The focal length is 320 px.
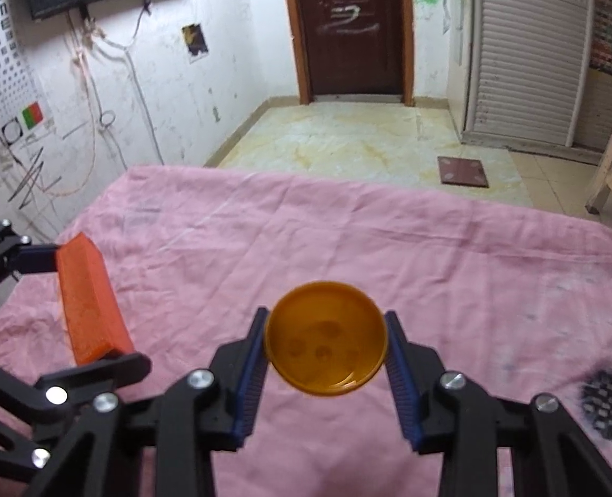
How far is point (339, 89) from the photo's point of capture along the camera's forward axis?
2.37 metres

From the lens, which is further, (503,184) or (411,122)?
(411,122)

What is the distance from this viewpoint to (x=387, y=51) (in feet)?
6.73

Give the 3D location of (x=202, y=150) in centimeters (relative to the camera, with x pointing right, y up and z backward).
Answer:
(-60.6, 56.2, -175.5)

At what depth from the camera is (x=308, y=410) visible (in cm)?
15.3

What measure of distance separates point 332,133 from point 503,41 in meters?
1.23

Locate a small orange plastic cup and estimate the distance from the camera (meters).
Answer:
(324, 338), 0.109 meters

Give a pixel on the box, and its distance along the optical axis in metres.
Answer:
(91, 304), 0.128 metres

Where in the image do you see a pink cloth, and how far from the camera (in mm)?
[424, 254], 211 mm

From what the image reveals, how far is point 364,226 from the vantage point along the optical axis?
0.779ft

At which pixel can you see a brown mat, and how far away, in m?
[461, 172], 1.547 m

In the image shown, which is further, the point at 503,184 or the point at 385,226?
the point at 503,184

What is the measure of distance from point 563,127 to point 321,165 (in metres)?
1.56

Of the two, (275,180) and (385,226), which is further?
(275,180)

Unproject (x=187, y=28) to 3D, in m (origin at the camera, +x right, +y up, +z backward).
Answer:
(-0.665, 1.179, -1.372)

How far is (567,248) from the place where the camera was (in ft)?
0.61

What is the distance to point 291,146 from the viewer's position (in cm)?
195.9

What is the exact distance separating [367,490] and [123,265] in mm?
248

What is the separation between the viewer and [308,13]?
77.03 inches

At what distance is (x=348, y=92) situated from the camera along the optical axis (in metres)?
2.37

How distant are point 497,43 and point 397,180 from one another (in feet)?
3.25

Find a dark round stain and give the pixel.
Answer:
[609,409]
